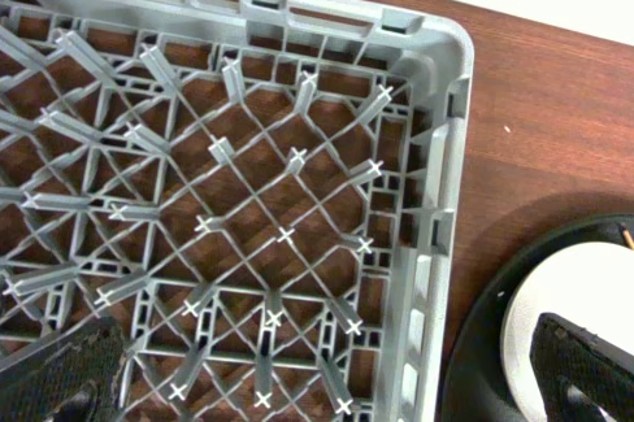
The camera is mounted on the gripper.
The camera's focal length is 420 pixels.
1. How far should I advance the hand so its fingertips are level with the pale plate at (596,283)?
245 mm.
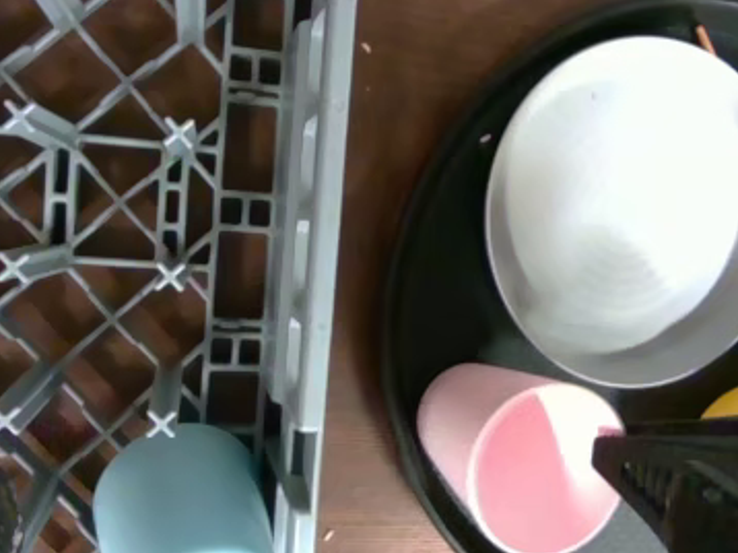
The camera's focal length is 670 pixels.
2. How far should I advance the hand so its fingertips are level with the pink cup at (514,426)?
153 mm.
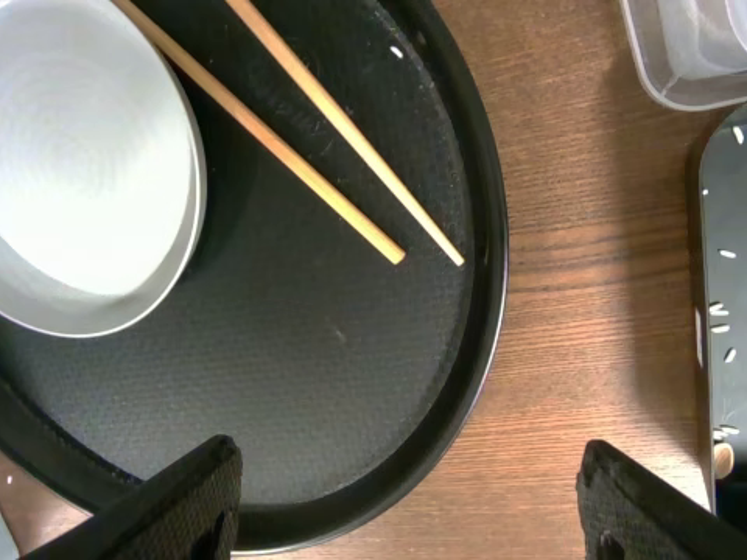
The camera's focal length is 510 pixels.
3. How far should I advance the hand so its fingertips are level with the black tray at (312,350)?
159 mm.
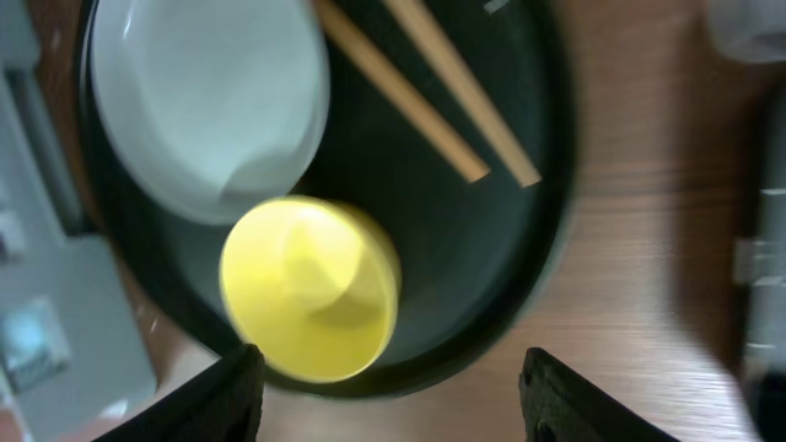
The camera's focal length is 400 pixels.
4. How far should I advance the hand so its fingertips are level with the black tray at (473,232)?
151 mm.
